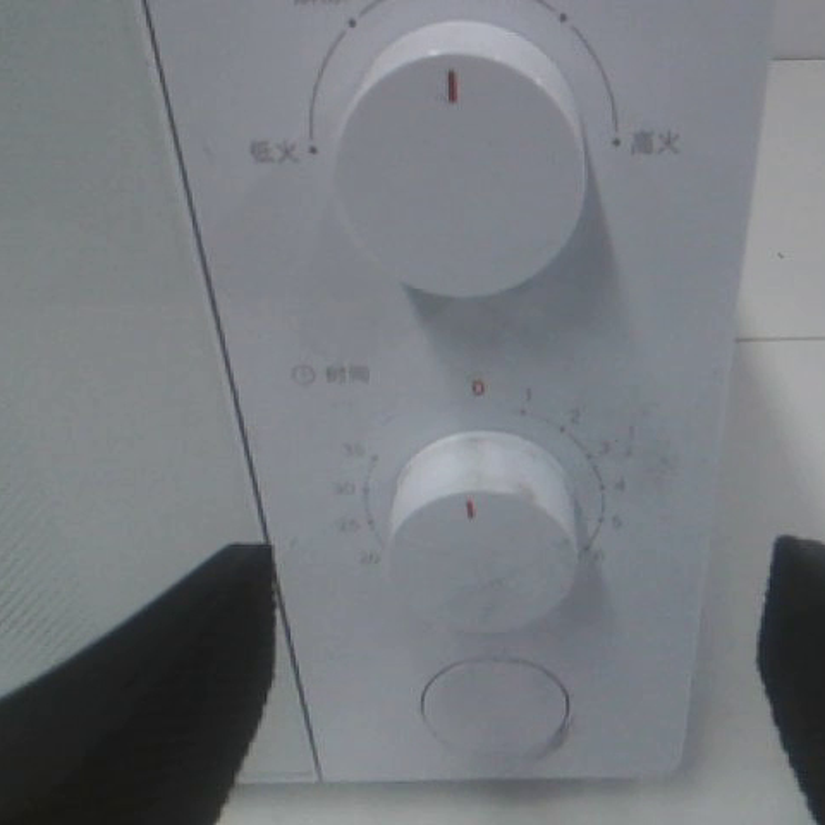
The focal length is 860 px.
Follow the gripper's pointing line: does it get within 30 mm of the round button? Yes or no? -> No
